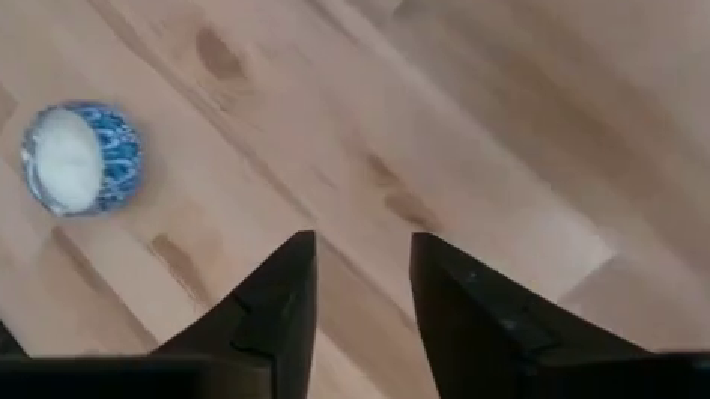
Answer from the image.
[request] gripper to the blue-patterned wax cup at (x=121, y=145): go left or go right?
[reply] left
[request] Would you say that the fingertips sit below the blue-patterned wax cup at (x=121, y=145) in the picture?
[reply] yes
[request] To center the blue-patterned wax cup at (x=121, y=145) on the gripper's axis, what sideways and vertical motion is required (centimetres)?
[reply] left 11.9 centimetres; down 2.4 centimetres
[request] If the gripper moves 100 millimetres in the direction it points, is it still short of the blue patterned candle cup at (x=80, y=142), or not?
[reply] yes
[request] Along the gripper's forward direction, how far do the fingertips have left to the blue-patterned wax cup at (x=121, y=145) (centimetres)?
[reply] 14.8 centimetres
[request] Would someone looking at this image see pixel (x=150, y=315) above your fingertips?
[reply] no
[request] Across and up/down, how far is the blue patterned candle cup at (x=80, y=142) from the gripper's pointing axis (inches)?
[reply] left 5.5 inches; down 0.8 inches
